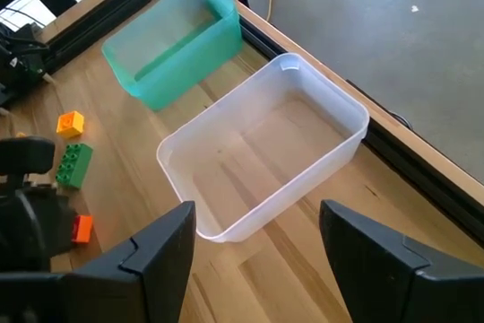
Relative to my fingers, the yellow-orange block located at (71,120) is on my left.
The left/right displacement of the green block located at (71,171) relative to the tool tip is 238 mm left.
The gap from the gripper tips to the white bin located at (246,158) is around 240 mm.
The approach-axis offset between the TCP and the yellow-orange block located at (71,120) is 346 mm.
